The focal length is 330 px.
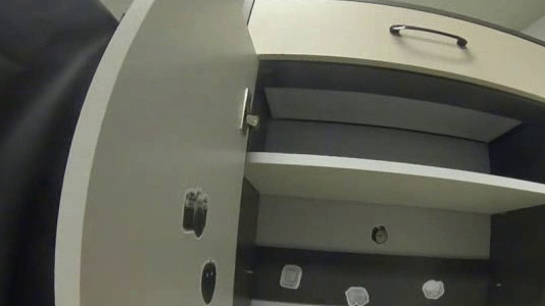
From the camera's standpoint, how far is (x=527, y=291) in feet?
1.248

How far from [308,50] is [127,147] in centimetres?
36.6

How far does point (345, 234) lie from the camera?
1.943 feet

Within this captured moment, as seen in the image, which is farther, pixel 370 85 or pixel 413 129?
pixel 413 129

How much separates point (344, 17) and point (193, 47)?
339 millimetres

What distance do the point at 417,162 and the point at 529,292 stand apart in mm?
361

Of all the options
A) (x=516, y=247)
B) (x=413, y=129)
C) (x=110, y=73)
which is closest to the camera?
(x=110, y=73)

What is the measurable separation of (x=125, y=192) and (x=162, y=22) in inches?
4.36

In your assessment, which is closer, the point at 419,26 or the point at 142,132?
the point at 142,132

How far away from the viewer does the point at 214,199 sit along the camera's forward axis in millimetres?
287

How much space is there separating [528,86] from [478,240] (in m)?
0.363

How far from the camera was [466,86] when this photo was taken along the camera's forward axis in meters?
0.432

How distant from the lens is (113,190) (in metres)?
0.132

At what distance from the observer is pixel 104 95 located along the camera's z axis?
0.129 metres

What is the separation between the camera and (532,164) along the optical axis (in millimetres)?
451

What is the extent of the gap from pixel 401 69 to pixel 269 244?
0.429 metres

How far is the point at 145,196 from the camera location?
16.2 cm

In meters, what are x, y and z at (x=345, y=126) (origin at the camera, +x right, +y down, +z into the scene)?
(0.151, -0.066, 0.679)

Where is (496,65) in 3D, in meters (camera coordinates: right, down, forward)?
(0.336, -0.184, 0.413)

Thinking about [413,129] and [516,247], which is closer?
[516,247]

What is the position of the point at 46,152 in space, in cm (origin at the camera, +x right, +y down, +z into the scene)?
(-53.3, -4.2, 65.1)

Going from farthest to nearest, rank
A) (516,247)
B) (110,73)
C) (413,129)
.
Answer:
1. (413,129)
2. (516,247)
3. (110,73)

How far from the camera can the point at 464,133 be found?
0.606 metres
